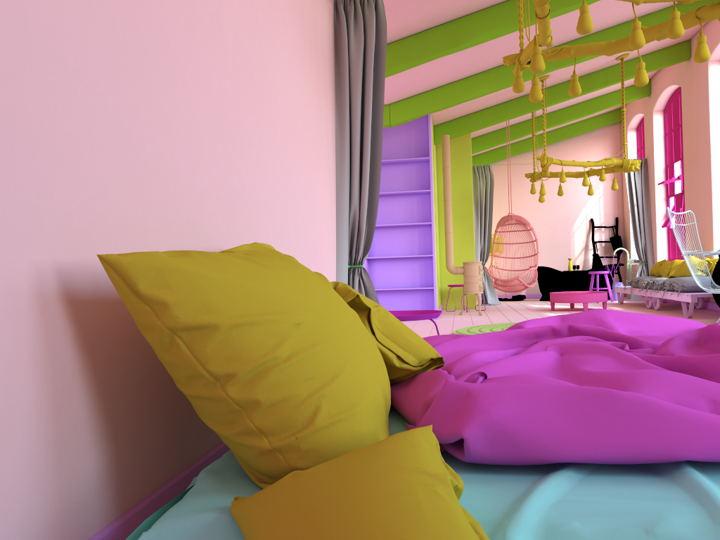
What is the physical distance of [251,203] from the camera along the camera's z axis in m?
2.64

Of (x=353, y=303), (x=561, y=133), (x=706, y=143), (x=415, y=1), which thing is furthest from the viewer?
(x=561, y=133)

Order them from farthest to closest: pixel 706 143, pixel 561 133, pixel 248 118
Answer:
pixel 561 133
pixel 706 143
pixel 248 118

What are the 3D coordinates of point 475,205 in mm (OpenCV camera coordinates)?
(2300, -1422, 12397)

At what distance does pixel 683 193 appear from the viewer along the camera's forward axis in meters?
10.7

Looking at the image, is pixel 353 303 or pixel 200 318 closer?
pixel 200 318

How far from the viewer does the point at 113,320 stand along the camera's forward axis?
156 cm

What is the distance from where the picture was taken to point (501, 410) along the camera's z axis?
56.3 inches

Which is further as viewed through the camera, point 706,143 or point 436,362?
point 706,143

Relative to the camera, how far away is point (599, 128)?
1382cm

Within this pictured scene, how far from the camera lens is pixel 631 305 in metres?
10.7

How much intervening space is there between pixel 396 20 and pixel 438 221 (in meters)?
5.68

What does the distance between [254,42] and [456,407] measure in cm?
198

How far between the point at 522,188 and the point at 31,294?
1370 cm

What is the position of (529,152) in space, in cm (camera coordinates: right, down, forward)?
(381, -280, 1406)

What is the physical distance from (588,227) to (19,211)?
13.9 meters

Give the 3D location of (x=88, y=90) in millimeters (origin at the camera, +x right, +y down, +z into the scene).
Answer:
(-647, -445, 1485)

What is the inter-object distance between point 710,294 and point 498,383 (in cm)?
733

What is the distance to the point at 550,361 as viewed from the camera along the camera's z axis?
207 centimetres

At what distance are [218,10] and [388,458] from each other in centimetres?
187

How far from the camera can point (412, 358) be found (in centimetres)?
216

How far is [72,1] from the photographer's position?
4.71ft
